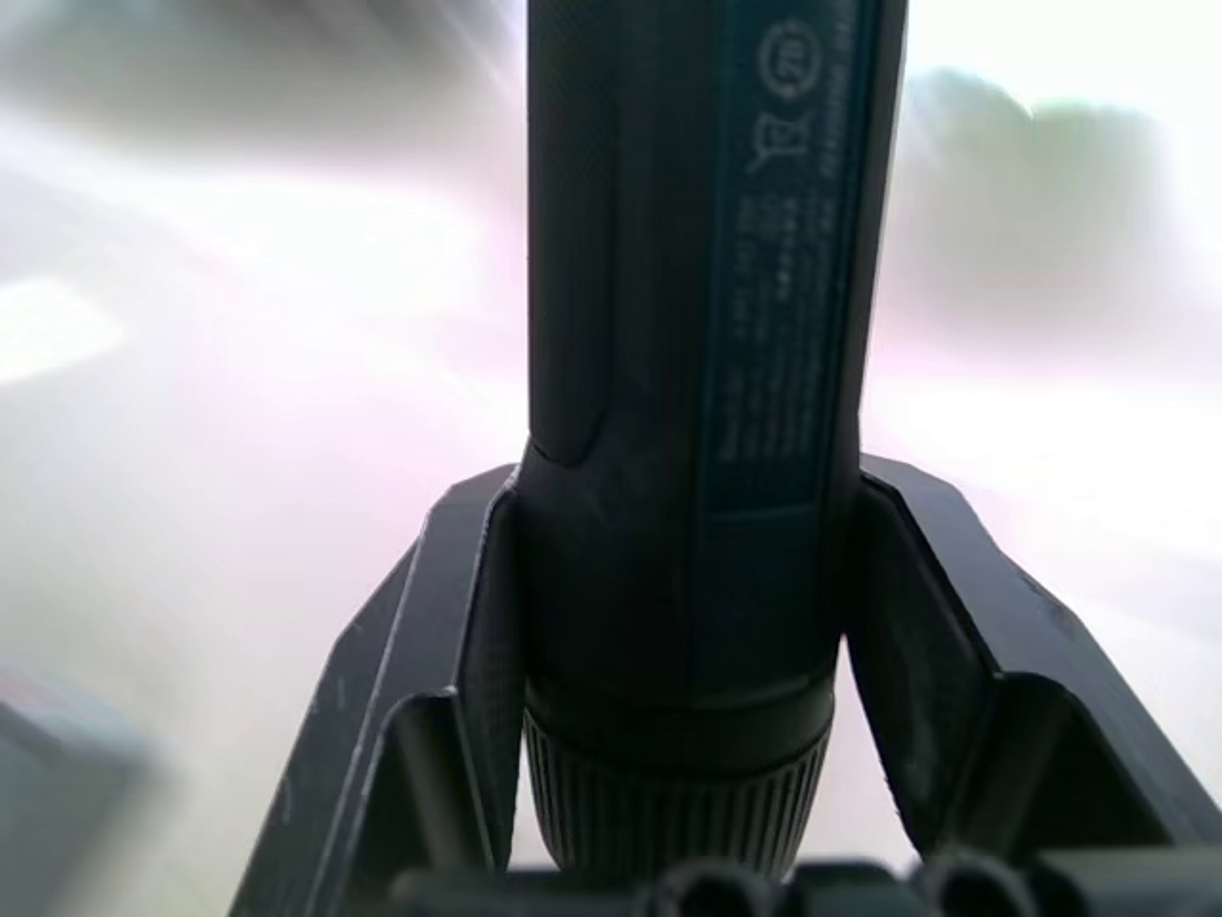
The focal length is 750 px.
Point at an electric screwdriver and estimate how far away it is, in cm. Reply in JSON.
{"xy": [673, 755], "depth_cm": 7.6}
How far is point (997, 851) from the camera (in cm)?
6.2
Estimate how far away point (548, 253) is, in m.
0.068
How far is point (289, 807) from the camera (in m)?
0.054
